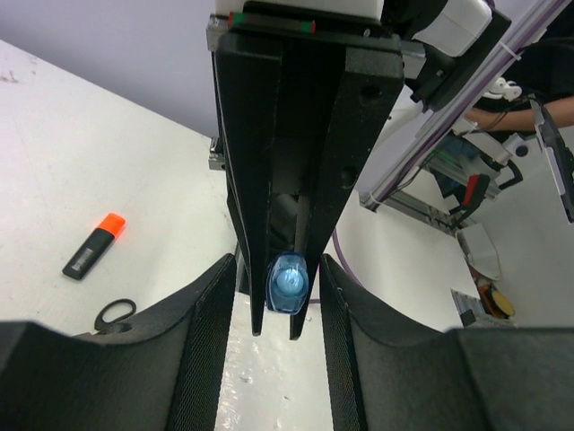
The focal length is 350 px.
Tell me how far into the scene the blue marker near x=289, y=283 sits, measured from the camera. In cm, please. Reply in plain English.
The depth of the blue marker near x=289, y=283 is 12.3cm.
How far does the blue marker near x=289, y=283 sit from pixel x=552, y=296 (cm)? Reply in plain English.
Going straight from pixel x=552, y=296 to the blue marker near x=289, y=283 covers 245.0cm.
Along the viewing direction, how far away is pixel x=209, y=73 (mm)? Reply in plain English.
From the lens, pixel x=209, y=73 is about 697mm away.
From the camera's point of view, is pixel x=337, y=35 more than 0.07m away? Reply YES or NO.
YES
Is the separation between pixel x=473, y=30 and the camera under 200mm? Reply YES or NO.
NO
